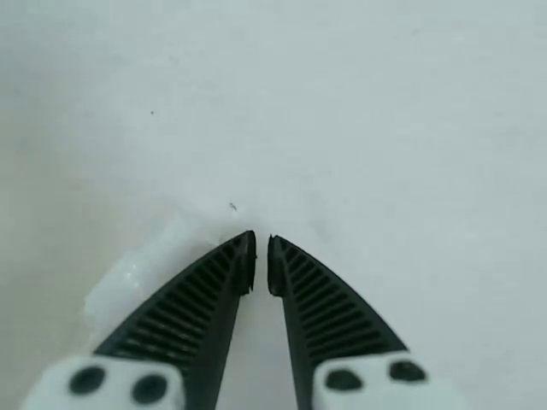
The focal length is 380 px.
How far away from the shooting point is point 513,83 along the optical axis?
12.8cm

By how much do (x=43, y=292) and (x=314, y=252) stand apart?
0.321 feet

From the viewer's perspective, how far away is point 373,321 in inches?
3.69

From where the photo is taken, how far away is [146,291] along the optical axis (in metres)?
0.138

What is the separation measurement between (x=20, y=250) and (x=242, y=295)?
8.0 cm

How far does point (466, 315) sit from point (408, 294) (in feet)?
0.075

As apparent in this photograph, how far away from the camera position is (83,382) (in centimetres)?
7.3

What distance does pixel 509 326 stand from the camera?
0.143 metres

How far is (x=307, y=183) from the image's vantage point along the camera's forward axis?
0.428ft

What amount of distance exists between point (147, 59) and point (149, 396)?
0.330 feet

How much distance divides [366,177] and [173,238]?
7.0 cm

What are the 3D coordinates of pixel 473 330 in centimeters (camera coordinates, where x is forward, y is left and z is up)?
(14.0, -7.0, -4.6)

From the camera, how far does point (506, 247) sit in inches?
5.41

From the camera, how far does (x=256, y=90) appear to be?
127mm

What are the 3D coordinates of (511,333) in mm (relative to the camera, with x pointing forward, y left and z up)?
(144, -86, -48)

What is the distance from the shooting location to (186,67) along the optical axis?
126mm

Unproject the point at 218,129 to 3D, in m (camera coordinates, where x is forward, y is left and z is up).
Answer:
(0.129, 0.021, 0.025)

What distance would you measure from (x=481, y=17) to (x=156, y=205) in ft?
0.406
